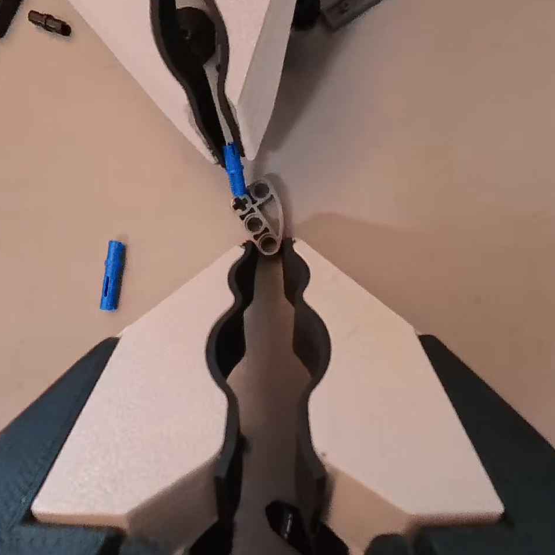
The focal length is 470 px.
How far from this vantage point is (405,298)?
14.7 cm

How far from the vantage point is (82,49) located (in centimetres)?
18.0

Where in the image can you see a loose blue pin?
(110,274)

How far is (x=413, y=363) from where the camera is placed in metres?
0.088

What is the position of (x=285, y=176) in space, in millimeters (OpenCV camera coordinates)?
(3, -34, 159)

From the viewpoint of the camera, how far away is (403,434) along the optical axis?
73 millimetres

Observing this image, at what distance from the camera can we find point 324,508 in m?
0.070

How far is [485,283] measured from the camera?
0.471 ft

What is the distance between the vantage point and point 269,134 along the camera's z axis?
16.3 centimetres

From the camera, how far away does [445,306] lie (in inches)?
5.69
